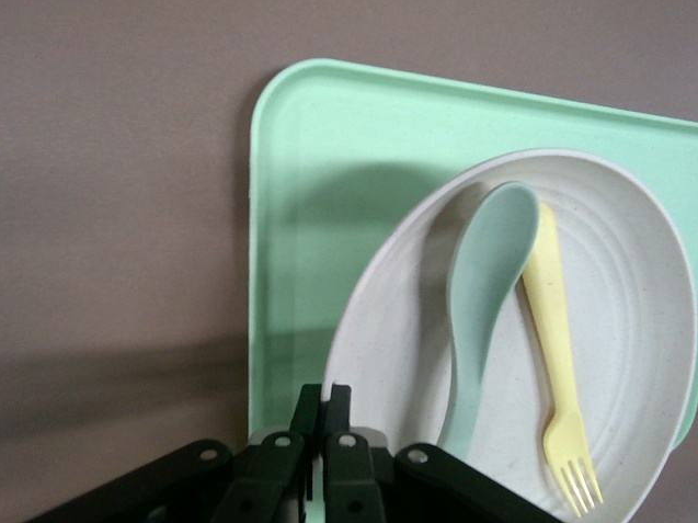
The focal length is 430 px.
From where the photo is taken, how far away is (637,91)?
0.278 metres

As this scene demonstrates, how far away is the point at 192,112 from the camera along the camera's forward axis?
7.13 inches

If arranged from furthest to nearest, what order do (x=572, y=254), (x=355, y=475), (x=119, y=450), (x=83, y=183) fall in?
(x=572, y=254) → (x=119, y=450) → (x=83, y=183) → (x=355, y=475)

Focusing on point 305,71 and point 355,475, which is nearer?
point 355,475

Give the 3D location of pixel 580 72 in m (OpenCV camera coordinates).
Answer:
(0.141, -0.115, 0.257)

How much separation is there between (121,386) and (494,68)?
24.9 cm

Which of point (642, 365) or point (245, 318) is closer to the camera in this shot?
point (245, 318)

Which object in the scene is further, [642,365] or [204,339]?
[642,365]

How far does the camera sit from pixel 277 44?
0.620ft

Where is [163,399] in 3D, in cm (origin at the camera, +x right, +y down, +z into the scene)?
(-8.7, 6.5, 19.8)

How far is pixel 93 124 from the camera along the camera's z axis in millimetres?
168

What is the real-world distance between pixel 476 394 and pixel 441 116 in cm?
14.2

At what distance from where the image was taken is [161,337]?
7.59 inches

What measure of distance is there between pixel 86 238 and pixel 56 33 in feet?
0.253

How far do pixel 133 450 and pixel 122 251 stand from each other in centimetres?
9.4

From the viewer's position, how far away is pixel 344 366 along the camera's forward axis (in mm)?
188

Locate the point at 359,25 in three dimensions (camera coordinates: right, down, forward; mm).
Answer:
(5, -112, 201)

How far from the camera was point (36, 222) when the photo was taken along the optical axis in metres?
0.167

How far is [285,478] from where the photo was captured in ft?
0.323

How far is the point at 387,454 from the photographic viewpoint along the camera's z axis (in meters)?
0.122

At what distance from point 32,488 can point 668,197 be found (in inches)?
16.42

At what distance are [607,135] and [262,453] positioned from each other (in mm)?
281

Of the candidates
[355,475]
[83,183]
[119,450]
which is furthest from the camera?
[119,450]
